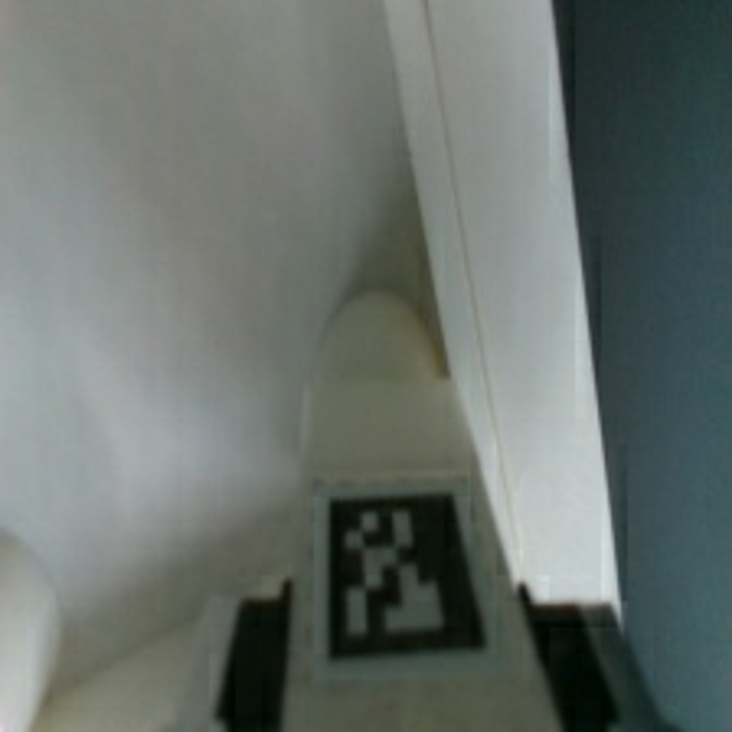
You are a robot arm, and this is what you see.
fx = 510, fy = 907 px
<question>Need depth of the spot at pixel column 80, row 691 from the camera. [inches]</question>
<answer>6.1 inches</answer>
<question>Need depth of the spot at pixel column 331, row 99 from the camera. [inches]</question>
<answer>4.8 inches</answer>
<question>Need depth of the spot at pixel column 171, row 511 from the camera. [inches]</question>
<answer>5.7 inches</answer>
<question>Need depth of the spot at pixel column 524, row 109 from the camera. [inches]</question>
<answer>3.8 inches</answer>
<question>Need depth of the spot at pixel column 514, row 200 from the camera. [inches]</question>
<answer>3.9 inches</answer>
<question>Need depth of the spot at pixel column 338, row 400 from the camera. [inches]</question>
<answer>3.6 inches</answer>
